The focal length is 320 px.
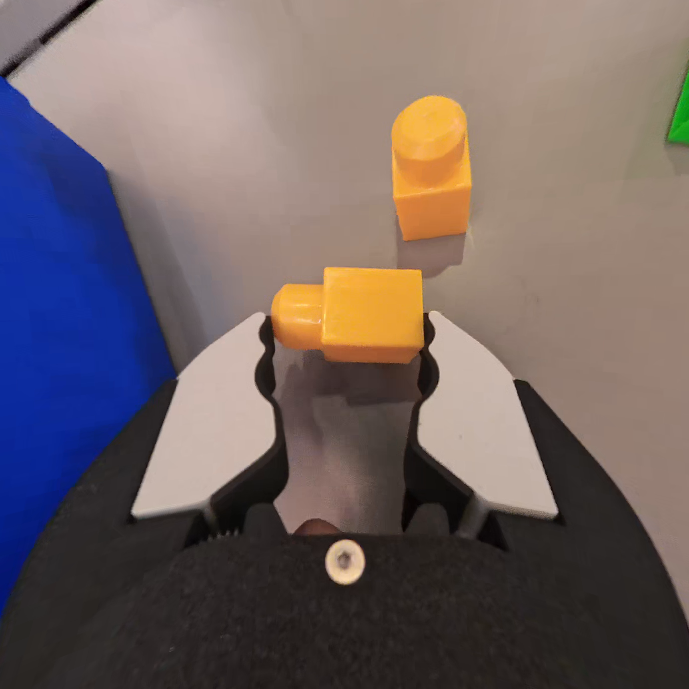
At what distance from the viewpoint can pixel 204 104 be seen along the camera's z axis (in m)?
0.23

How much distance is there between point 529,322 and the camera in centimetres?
14.6

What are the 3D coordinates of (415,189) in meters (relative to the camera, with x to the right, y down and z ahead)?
(0.029, -0.064, 0.131)

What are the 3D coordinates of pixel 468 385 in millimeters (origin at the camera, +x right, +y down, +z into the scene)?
(34, 11, 87)

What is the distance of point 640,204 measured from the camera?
0.14m

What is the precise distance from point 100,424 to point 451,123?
6.85 inches

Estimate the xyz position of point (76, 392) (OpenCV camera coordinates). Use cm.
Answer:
(-10.4, 1.8, 12.8)

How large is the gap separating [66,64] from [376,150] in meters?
0.32

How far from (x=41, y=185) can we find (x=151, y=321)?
8.6cm

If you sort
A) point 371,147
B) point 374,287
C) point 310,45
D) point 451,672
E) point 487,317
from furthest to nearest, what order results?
1. point 310,45
2. point 371,147
3. point 487,317
4. point 374,287
5. point 451,672

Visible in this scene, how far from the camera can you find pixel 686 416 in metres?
0.12

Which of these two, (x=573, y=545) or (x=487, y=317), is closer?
(x=573, y=545)

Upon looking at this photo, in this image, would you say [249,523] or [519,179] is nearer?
[249,523]

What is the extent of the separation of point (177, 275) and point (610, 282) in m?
0.24

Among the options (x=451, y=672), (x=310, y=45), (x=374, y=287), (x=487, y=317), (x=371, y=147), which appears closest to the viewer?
(x=451, y=672)

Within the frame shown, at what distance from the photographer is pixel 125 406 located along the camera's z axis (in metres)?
0.15

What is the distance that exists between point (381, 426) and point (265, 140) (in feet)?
0.64

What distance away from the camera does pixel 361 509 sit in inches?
6.09

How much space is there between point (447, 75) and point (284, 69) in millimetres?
110

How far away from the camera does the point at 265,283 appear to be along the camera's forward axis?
0.19 m

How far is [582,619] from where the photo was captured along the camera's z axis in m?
0.04

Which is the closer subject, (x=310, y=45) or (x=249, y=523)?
(x=249, y=523)

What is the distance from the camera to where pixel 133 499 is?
0.06 metres
